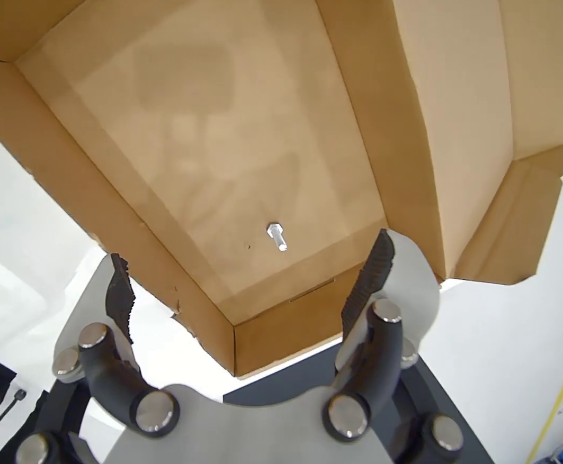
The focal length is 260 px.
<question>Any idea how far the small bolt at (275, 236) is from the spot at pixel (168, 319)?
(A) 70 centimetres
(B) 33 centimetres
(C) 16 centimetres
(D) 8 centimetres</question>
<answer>C</answer>
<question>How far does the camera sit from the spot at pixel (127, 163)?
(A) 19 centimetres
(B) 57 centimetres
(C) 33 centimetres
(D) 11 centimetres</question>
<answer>A</answer>
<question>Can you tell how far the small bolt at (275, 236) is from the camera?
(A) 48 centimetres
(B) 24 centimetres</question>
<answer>B</answer>
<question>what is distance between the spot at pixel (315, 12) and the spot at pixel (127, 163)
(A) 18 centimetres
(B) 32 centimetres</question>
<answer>A</answer>
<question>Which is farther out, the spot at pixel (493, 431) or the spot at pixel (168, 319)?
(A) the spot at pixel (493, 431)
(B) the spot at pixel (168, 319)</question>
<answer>A</answer>
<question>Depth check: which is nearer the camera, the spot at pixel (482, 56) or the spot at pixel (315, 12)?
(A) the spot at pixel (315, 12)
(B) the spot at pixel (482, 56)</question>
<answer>A</answer>
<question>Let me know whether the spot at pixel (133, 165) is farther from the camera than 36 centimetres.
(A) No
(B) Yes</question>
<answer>A</answer>
